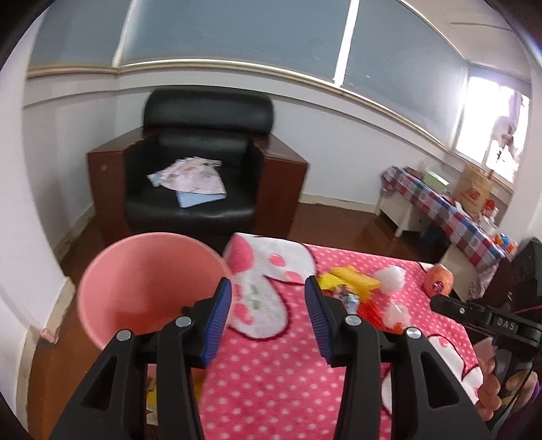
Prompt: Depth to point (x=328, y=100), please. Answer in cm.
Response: 123.5 cm

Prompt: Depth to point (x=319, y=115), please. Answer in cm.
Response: 133.5 cm

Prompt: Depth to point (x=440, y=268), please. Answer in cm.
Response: 34.1 cm

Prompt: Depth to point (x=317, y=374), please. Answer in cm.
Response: 21.4 cm

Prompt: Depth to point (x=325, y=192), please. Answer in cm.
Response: 174.3 cm

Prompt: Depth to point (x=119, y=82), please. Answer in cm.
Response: 87.6 cm

